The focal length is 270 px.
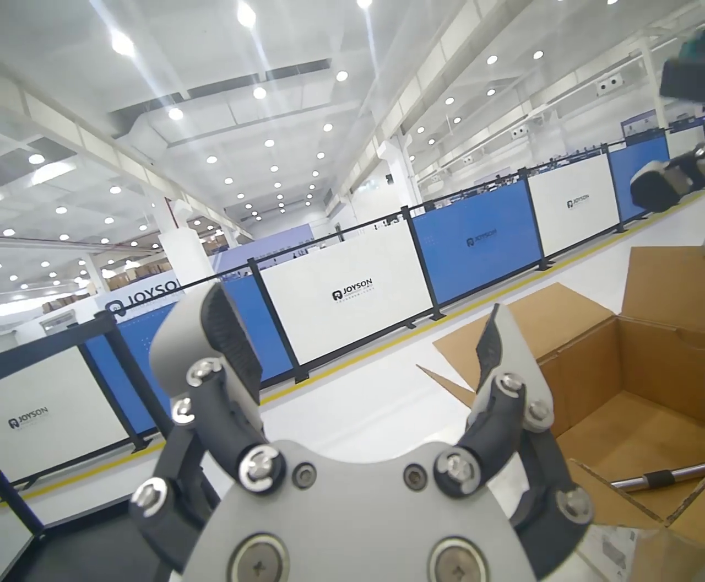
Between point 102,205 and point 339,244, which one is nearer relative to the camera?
point 339,244

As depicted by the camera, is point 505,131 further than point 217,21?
Yes

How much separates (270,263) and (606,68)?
11.338 m

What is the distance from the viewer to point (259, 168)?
1166.1 centimetres

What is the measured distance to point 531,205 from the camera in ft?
9.316

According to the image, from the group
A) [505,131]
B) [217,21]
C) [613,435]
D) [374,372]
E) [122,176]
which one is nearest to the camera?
[613,435]

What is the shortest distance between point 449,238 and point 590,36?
395.17 inches

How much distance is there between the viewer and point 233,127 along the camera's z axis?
9025 mm

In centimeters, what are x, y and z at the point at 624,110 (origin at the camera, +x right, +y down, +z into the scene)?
(808.1, -554.1, 712.4)

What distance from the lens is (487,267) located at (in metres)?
2.813

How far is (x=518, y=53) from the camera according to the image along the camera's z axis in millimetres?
7779

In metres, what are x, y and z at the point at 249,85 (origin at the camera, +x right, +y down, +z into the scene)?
(-3.361, -6.276, 7.694)

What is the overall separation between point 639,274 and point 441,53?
1047.6cm

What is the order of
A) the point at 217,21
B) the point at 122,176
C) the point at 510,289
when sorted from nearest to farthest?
the point at 510,289 → the point at 217,21 → the point at 122,176

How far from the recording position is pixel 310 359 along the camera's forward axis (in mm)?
2502

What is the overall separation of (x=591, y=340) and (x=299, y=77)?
414.35 inches

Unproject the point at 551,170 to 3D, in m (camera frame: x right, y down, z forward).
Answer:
(2.139, -1.355, 2.848)

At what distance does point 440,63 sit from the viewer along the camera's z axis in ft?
25.735

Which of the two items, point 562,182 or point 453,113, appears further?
point 453,113

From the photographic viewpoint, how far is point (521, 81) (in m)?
9.264

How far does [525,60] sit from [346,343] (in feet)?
37.298

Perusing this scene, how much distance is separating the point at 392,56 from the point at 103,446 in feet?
35.925

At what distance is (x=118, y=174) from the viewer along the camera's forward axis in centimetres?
801.8
